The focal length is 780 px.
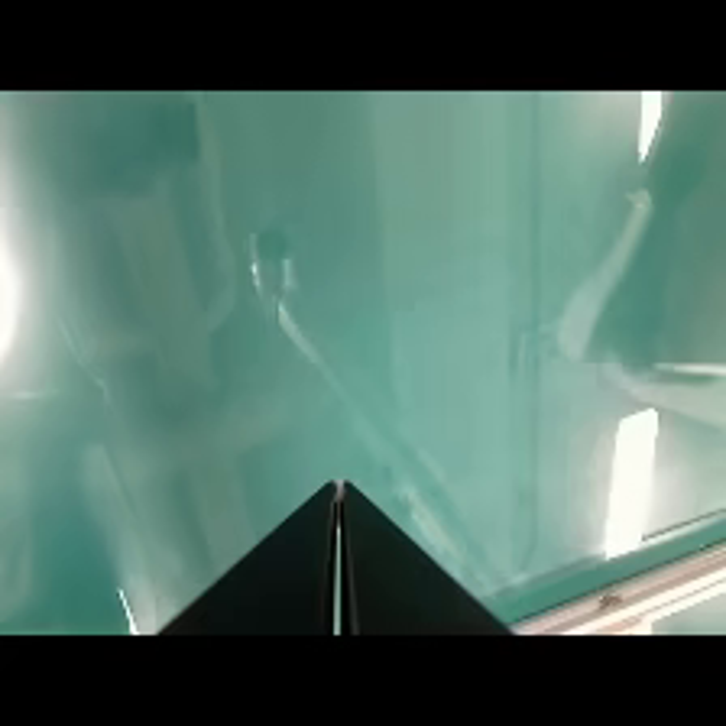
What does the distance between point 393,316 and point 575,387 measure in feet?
0.364

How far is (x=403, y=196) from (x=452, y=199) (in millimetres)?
21

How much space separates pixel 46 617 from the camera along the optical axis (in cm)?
34.8

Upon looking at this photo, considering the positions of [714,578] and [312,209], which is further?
[714,578]

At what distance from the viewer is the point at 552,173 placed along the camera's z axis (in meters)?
0.323

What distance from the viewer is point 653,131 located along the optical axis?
328mm

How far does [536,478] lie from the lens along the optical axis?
404 millimetres

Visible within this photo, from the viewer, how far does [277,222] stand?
0.295 meters

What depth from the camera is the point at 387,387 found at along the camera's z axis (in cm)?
34.8

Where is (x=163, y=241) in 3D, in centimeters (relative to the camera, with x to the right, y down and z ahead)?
(-6.4, -4.9, 28.5)

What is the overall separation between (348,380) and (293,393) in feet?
0.082

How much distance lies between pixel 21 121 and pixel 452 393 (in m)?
0.211

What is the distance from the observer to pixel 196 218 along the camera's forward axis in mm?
285

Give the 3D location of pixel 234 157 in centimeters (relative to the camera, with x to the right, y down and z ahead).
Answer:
(-3.7, -7.8, 27.8)

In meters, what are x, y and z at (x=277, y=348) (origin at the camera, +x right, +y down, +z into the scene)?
(-0.025, -0.011, 0.321)

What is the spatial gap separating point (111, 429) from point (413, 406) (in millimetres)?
133

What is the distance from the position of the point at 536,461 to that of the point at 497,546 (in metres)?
0.053

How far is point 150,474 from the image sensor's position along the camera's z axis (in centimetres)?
33.0

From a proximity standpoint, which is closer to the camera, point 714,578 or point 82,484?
point 82,484

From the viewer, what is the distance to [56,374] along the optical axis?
29.6 centimetres
